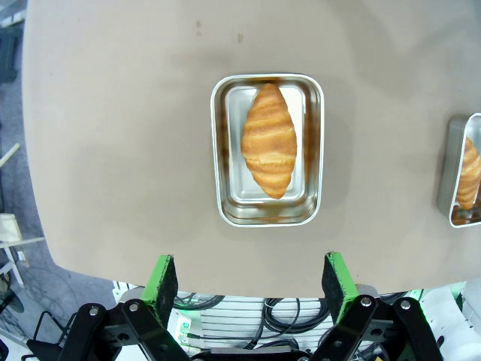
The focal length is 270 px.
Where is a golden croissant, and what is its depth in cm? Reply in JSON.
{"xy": [269, 144], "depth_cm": 31.1}
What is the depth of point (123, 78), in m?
0.335
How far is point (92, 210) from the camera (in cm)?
40.7
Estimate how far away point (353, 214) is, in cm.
39.1
